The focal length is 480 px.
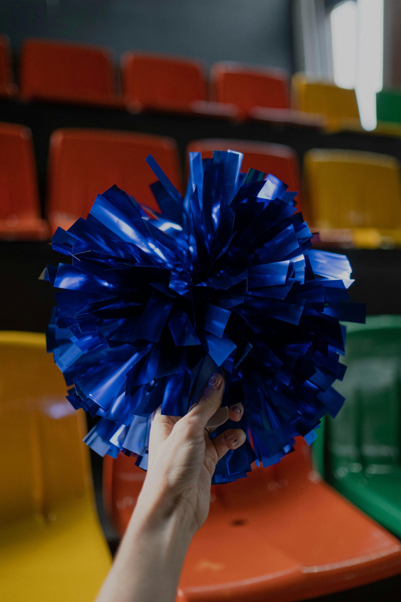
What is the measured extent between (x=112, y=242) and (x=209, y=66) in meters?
3.56

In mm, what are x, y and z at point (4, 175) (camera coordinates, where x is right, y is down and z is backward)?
(-529, -337, -1284)

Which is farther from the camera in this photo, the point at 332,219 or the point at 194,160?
the point at 332,219

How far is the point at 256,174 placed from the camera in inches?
13.7

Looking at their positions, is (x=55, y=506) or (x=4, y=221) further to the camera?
(x=4, y=221)

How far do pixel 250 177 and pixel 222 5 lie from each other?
377 centimetres

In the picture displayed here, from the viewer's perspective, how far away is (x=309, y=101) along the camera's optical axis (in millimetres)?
2436

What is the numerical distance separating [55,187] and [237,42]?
282 centimetres

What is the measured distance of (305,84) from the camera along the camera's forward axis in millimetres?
2455

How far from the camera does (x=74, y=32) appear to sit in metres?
3.11

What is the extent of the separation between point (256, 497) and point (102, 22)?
3.31 meters

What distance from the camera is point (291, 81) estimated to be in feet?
11.3

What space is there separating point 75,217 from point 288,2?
11.1 feet

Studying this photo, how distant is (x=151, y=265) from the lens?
0.30m

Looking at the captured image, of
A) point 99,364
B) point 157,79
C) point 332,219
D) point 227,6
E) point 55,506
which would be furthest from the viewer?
point 227,6

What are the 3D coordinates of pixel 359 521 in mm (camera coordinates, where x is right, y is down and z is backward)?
(240, 332, -719)

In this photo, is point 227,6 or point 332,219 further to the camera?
point 227,6

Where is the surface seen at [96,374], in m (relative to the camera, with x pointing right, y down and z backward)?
(-0.07, 0.05, -0.32)

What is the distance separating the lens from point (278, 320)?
0.30m

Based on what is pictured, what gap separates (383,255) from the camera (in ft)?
3.49

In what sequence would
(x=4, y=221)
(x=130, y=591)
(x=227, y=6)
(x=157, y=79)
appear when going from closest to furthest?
1. (x=130, y=591)
2. (x=4, y=221)
3. (x=157, y=79)
4. (x=227, y=6)

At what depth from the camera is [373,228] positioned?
1.72m

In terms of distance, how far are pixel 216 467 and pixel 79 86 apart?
2.20 meters
